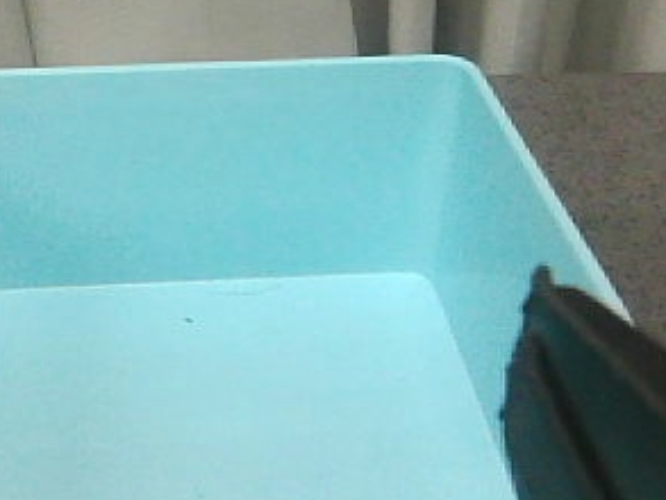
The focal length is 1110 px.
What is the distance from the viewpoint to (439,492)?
1.287 feet

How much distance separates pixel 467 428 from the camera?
41.6 centimetres

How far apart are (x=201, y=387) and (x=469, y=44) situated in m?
0.336

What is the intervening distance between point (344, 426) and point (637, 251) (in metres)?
0.178

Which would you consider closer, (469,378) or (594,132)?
(469,378)

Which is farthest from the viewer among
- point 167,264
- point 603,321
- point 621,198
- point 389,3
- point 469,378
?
point 389,3

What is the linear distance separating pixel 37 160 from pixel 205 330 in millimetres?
96

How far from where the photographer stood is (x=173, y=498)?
0.382 metres

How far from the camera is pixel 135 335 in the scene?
44.6 cm

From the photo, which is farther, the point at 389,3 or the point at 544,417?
the point at 389,3

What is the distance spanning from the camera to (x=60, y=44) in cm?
62.6

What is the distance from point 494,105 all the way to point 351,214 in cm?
8.9

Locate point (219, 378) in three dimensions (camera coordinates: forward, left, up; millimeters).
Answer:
(429, 43, -48)

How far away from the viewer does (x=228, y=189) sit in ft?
1.485

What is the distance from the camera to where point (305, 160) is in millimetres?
450

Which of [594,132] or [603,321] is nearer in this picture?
[603,321]

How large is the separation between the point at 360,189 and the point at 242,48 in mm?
201

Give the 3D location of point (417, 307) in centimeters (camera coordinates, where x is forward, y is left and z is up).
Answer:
(47.0, -3.4, -2.3)

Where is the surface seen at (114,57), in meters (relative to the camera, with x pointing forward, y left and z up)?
(0.633, 0.126, 0.111)

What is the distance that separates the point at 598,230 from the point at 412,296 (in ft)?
0.352

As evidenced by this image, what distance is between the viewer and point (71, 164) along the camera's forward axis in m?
0.435

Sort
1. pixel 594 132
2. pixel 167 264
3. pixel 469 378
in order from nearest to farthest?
1. pixel 469 378
2. pixel 167 264
3. pixel 594 132

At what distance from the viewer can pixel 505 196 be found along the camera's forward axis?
38.9cm
